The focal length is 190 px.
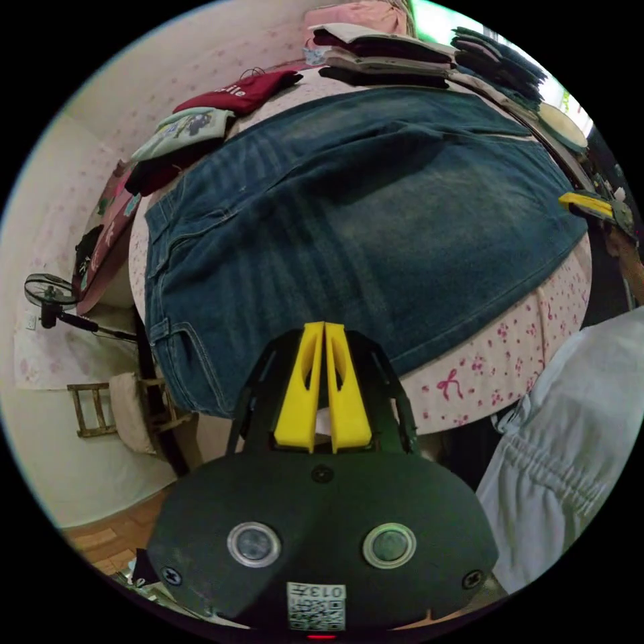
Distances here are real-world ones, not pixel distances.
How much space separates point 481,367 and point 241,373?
0.246 meters

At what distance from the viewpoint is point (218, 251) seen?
7.63 inches

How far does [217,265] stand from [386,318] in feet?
0.638

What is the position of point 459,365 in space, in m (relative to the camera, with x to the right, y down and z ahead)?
(0.130, 0.037, 0.153)

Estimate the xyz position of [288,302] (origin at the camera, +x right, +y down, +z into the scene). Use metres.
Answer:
(-0.035, -0.024, 0.180)

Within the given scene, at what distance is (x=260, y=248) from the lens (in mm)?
187

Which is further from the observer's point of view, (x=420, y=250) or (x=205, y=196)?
(x=205, y=196)

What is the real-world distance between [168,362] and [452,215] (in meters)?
0.390

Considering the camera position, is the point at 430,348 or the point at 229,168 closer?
the point at 430,348

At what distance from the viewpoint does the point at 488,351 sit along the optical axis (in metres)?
0.148

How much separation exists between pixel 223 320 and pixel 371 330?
0.507 ft

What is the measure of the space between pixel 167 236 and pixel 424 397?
426 mm

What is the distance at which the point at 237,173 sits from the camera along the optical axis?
223mm

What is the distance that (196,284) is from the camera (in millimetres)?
196

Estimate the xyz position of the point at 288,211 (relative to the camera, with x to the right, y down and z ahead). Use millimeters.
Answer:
(-41, -125, 182)

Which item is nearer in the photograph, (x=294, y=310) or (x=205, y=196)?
(x=294, y=310)

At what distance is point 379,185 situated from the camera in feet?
0.581

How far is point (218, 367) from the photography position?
18.7cm

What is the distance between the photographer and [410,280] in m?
0.164

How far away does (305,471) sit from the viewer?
46mm

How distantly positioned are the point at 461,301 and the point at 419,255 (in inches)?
2.40
